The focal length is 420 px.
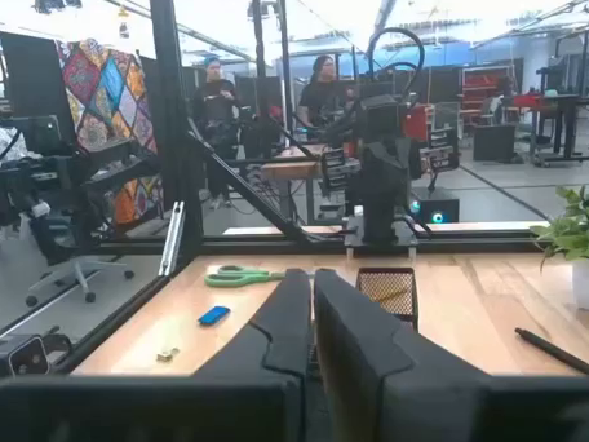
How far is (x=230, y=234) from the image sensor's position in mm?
879

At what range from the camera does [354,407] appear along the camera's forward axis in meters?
0.075

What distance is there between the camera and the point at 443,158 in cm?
61.6

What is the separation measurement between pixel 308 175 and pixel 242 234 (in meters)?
1.132

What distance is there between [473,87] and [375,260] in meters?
4.339

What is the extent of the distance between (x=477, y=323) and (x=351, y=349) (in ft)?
1.591

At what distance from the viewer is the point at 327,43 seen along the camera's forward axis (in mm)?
3845

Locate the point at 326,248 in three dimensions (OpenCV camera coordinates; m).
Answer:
(0.057, 0.051, 0.773)

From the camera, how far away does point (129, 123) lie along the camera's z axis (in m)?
3.563

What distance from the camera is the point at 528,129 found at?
4635mm

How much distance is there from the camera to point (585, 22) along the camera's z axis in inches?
171.98

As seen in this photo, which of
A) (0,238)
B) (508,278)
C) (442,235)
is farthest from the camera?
(0,238)

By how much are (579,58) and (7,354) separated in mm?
5506

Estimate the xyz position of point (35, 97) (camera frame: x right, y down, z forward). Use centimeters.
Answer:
(-142.8, -68.0, 222.4)

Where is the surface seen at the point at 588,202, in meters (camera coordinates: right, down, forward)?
(0.341, -0.022, 0.500)

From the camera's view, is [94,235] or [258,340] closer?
[258,340]

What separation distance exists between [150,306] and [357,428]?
1.908ft

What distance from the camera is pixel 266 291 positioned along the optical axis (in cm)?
62.8

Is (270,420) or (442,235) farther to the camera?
(442,235)

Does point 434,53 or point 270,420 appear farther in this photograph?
point 434,53

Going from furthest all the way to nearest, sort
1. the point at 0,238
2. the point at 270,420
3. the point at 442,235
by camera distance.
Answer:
the point at 0,238
the point at 442,235
the point at 270,420

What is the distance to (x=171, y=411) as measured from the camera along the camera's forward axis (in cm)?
3.3

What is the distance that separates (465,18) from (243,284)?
449.8 centimetres
